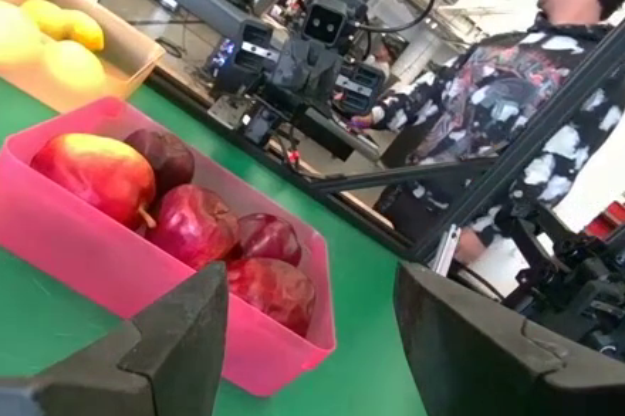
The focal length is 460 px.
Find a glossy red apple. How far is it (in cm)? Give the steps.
Pixel: (196, 232)
Opposite edges: (159, 204), (232, 247)
Apparent span = √((232 − 159)² + (247 − 204)²) = 85 px
Physical span ≈ 6.4 cm
Distance from the camera = focal length × physical span ÷ apparent span = 460 × 6.4 ÷ 85 = 34.6 cm
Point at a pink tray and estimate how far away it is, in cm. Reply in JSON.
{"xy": [44, 225], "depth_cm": 28.7}
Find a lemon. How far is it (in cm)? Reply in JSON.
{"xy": [78, 68], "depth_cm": 46.7}
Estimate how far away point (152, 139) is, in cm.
39.8
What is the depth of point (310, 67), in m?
0.539
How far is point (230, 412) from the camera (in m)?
0.306
